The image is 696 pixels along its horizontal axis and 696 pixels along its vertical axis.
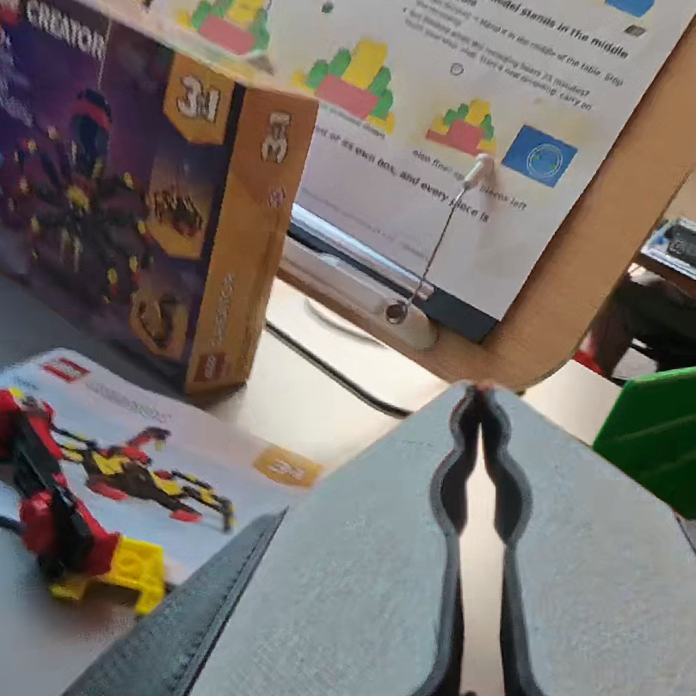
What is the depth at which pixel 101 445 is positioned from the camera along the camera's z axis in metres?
0.294

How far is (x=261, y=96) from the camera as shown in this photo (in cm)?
30.4

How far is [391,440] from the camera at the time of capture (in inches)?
4.44

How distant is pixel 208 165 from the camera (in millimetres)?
316

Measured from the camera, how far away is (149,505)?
26.5 cm
